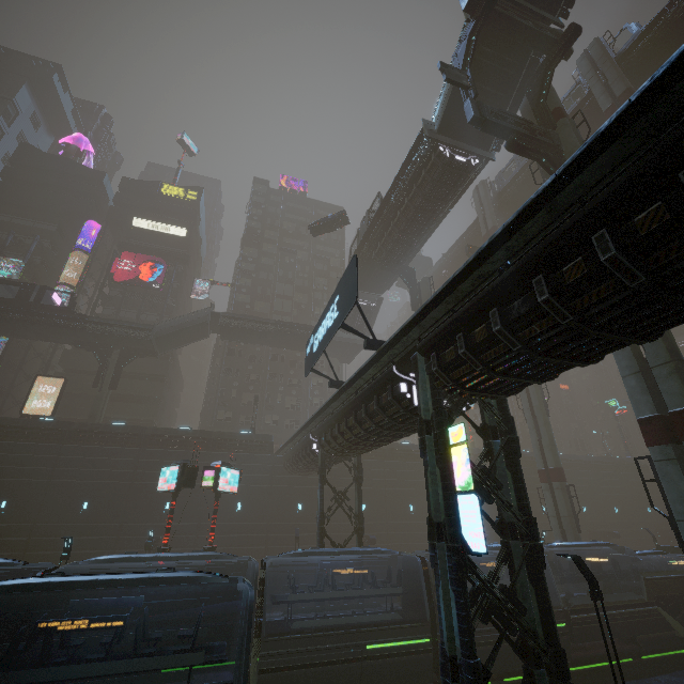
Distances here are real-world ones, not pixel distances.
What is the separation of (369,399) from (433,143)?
61.2 feet

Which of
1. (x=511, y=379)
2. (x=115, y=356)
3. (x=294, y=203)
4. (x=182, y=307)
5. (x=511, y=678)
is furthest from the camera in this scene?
(x=294, y=203)

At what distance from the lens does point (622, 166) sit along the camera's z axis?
583 centimetres

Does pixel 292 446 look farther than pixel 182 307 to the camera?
No

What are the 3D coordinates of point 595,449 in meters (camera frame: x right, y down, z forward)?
(51.58, 21.83, 69.50)

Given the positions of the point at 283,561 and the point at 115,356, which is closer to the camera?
the point at 283,561

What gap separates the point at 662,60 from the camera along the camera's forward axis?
95.1 ft

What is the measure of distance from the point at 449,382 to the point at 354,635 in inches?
519

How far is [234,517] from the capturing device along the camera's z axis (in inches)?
1222

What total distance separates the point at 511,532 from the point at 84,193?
221ft

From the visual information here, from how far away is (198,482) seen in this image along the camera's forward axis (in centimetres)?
3120

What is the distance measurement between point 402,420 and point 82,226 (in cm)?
5693

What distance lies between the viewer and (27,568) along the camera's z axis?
83.3 feet

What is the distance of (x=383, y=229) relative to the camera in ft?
99.0

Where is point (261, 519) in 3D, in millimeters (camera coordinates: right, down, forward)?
(-7465, 16463, 31641)

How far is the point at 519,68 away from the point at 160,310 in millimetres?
47707

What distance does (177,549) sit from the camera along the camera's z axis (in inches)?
1127

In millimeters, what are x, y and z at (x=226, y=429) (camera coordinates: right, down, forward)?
(-14633, 10991, 43156)

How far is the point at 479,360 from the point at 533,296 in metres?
2.33

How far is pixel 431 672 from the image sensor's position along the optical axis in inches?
617

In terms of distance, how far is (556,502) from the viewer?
28.0 m

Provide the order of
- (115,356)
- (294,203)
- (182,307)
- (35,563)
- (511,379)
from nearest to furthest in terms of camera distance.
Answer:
(511,379)
(35,563)
(115,356)
(182,307)
(294,203)

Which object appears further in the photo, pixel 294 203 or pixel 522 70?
pixel 294 203
